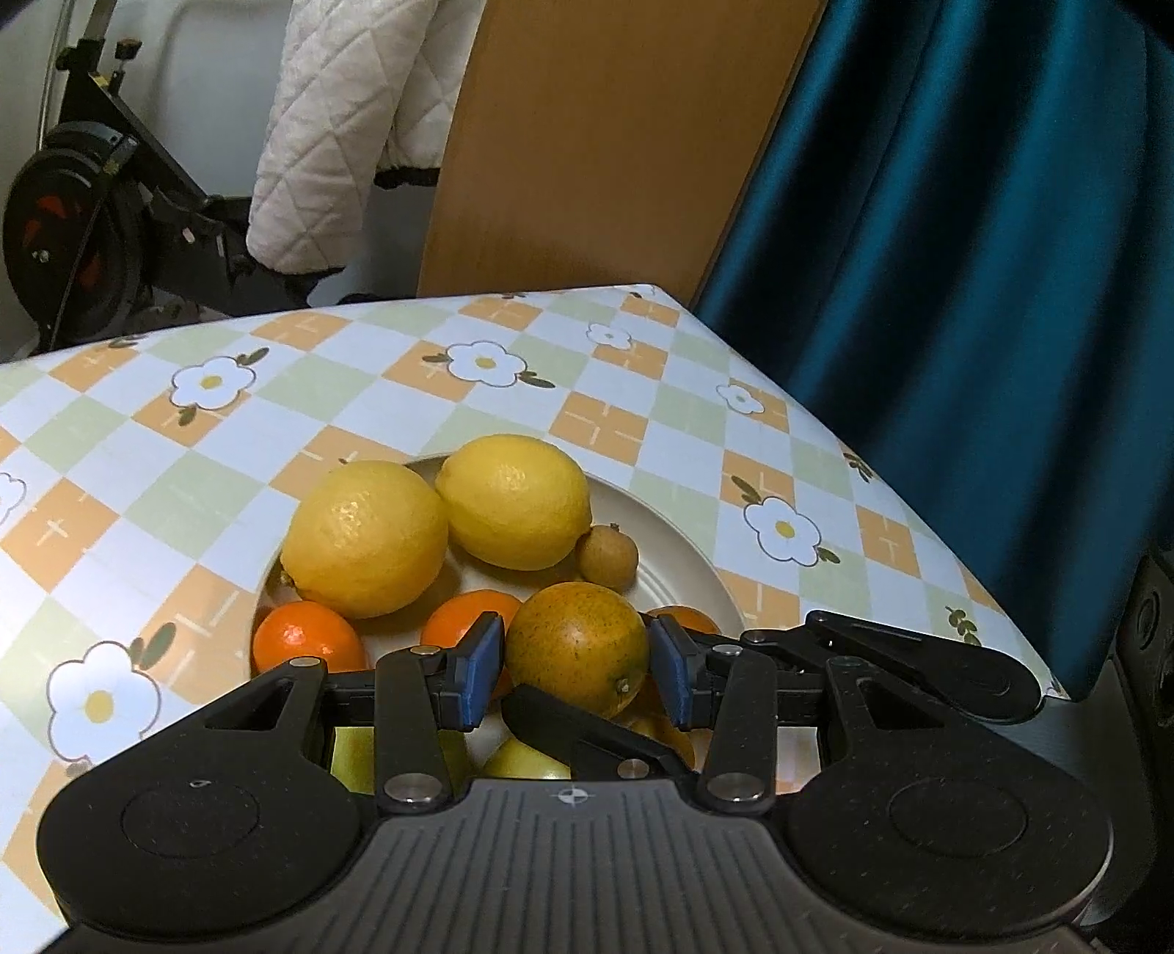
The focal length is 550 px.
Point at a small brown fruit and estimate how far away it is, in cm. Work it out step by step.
Pixel: (605, 551)
Edges: (576, 558), (637, 558)
Size in pixels = 637 - 576 = 61 px
Actual size: about 2.7 cm
Distance from the camera = focal length * actual size / size in pixels = 550 * 2.7 / 61 = 24.3 cm
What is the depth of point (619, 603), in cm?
15.9
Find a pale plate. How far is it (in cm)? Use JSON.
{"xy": [674, 574], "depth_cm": 24.4}
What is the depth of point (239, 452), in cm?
24.3
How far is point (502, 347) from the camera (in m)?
0.374
